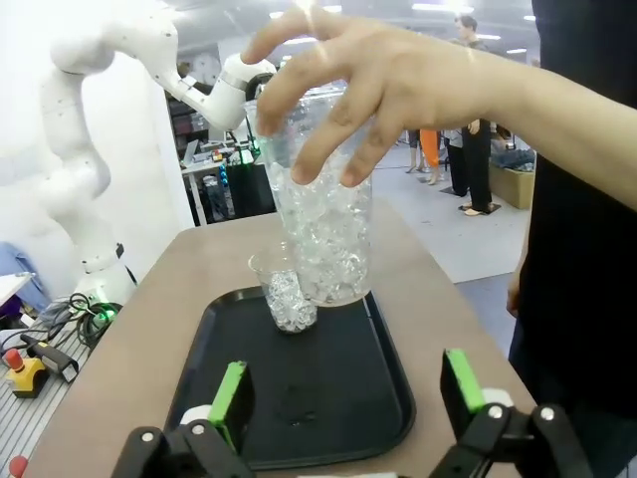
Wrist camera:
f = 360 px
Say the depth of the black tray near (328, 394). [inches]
14.0
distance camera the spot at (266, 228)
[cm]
88.3
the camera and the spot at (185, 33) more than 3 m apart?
yes
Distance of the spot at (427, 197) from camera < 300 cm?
no
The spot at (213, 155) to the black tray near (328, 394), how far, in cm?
327.2
